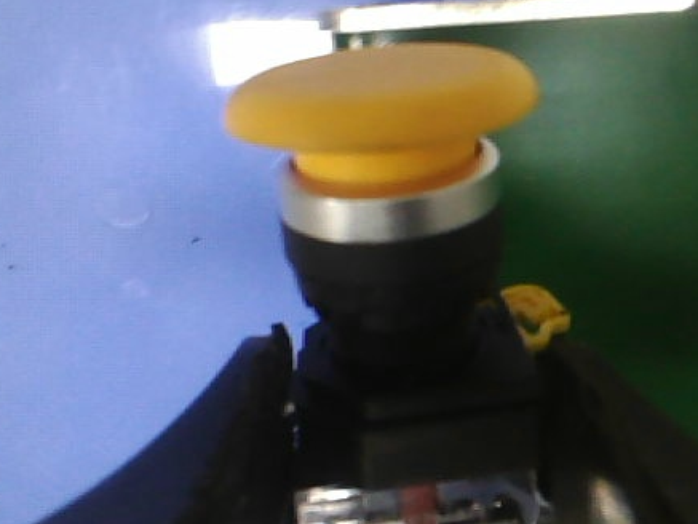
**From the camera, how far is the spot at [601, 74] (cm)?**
16.2

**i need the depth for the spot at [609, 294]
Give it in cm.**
17.7

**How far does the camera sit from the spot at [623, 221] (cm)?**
17.1

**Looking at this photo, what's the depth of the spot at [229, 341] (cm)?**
24.8

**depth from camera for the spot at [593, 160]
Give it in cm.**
16.8

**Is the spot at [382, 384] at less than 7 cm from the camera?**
no

